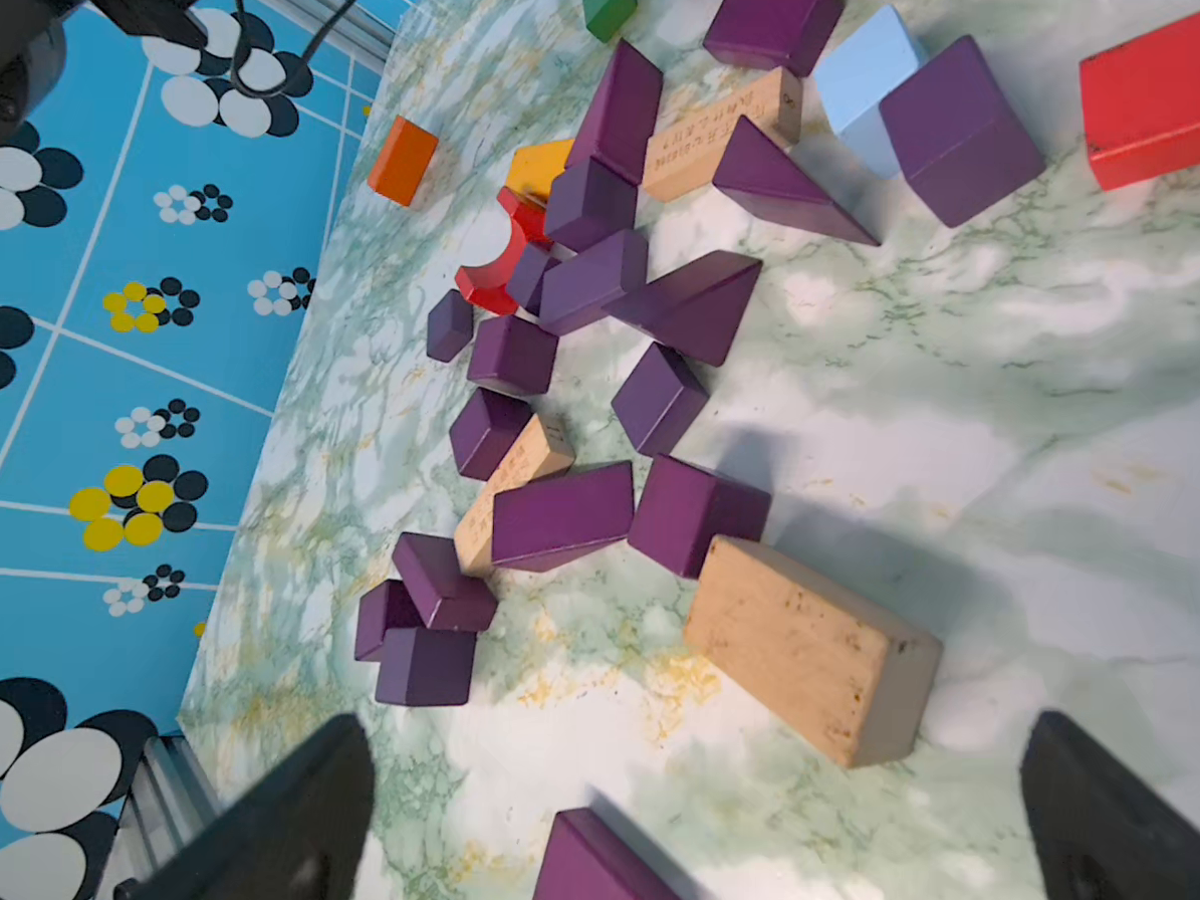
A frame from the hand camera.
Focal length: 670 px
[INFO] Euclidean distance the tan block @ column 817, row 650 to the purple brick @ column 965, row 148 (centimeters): 12.3
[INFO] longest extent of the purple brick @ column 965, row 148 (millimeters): 40
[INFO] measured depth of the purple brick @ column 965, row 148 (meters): 0.174
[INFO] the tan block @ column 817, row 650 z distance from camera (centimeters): 15.9
